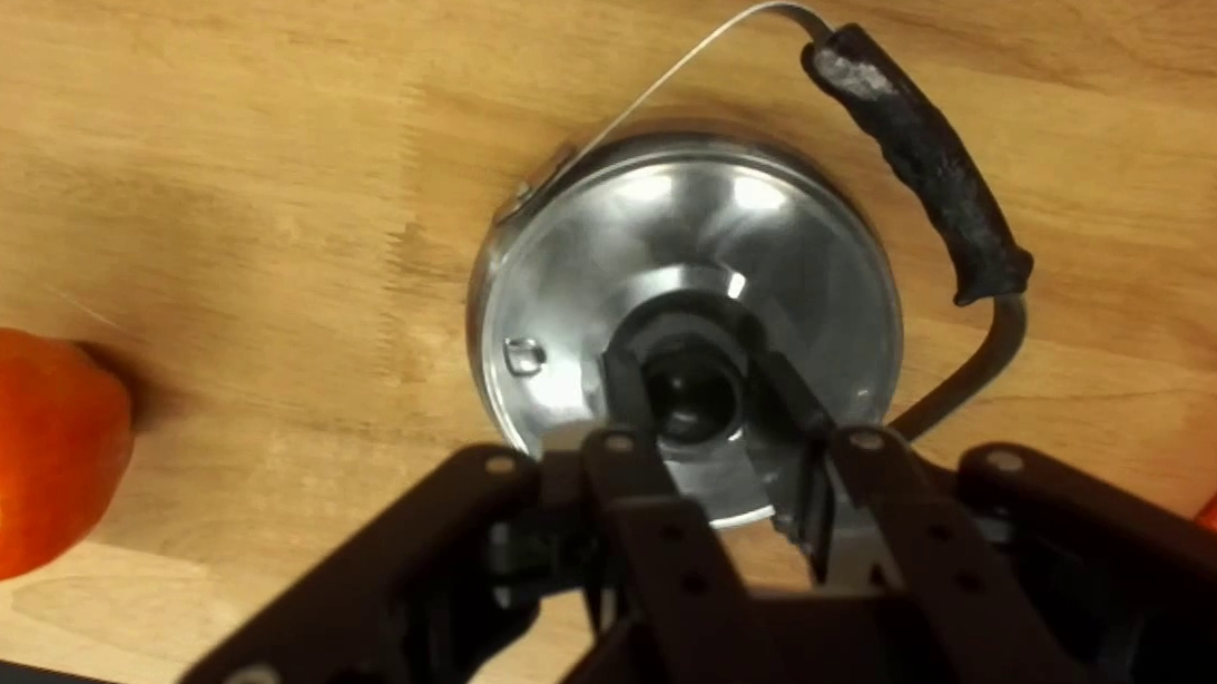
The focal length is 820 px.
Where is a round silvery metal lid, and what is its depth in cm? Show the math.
Position in the image: (706, 213)
Opposite edges: (475, 306), (888, 265)
Span in the image = √((888 − 475)² + (306 − 265)²) = 415 px
Physical span ≈ 9.7 cm
Depth = focal length × physical span ÷ span in the image = 820 × 9.7 ÷ 415 = 19.2 cm
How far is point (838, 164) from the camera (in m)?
0.252
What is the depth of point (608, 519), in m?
0.100
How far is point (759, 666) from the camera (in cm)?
7.3
